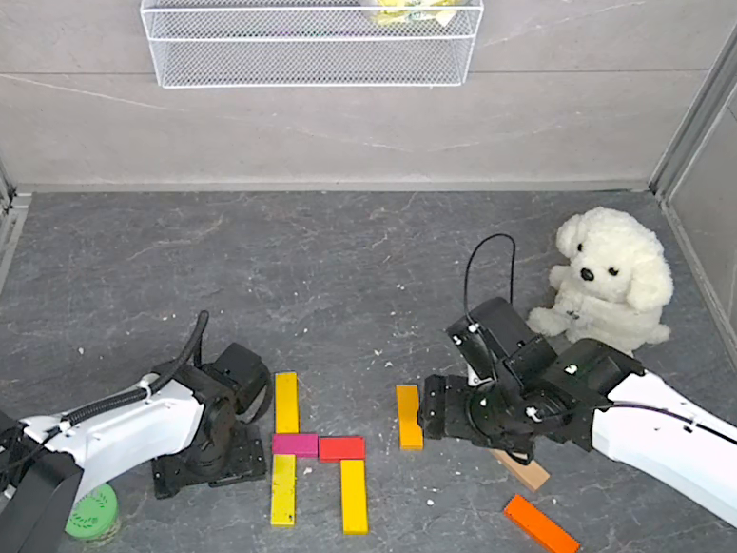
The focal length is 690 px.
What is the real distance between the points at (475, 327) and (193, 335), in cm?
28.0
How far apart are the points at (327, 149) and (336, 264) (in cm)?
21.6
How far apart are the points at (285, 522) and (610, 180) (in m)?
0.85
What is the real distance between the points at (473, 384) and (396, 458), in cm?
23.1
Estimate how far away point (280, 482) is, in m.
0.88
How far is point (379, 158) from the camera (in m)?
1.23
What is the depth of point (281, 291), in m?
1.09
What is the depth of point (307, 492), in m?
0.89
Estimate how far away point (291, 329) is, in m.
1.05
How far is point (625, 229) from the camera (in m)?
0.90
